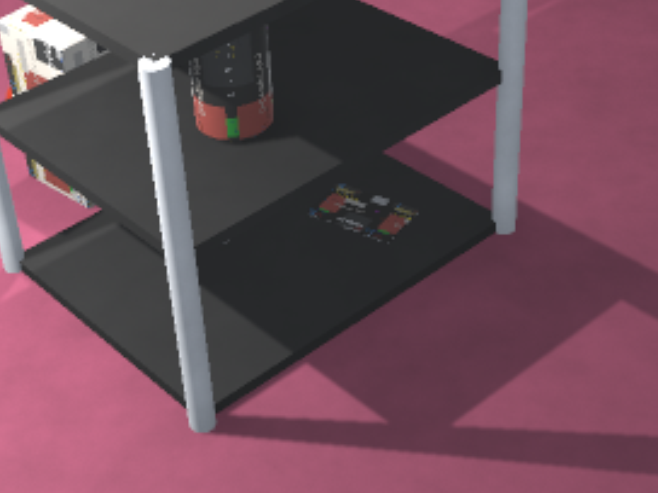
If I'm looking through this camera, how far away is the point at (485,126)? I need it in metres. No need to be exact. Roughly 1.30 m
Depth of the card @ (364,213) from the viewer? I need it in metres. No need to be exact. Roughly 1.18 m
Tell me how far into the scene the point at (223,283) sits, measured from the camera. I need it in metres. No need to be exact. Roughly 1.11 m
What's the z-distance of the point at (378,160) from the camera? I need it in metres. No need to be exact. Roughly 1.25 m
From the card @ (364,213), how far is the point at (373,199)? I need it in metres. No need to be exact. Roughly 0.02 m
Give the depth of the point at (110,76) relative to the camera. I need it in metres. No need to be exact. Roughly 1.09 m
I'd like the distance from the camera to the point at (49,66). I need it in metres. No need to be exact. Roughly 1.14 m
